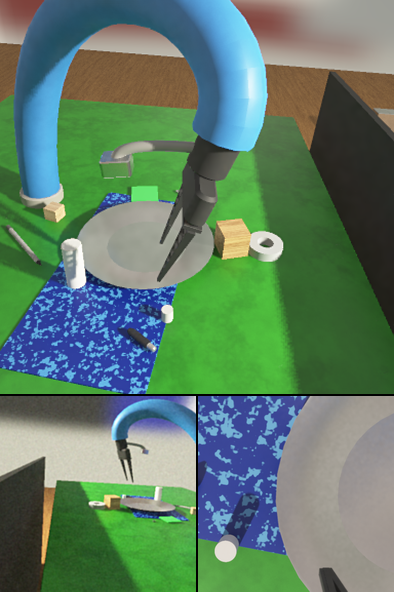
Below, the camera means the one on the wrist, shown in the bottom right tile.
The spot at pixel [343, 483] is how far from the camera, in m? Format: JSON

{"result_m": 0.24}

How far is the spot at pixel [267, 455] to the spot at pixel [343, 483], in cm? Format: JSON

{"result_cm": 7}

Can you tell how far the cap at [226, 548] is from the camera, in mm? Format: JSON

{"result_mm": 220}

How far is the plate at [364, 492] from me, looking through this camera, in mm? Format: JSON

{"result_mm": 246}

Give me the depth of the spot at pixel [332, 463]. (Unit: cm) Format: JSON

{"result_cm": 24}

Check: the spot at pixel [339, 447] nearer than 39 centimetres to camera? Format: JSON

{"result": true}

